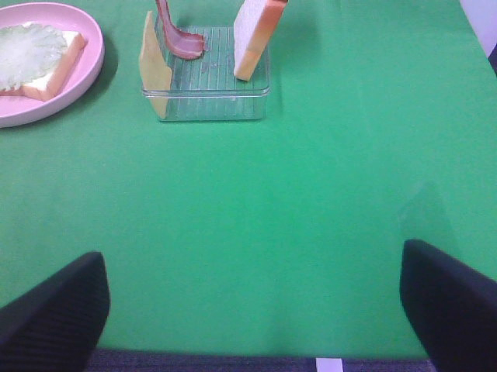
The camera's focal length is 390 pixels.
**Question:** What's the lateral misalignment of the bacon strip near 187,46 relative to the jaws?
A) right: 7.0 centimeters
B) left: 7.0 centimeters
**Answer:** B

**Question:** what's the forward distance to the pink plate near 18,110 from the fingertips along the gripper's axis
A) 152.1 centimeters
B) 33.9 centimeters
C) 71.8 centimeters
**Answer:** B

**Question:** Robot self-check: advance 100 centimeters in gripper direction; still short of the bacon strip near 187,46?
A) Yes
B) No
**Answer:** B

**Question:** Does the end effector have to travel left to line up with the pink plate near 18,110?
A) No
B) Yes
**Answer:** B

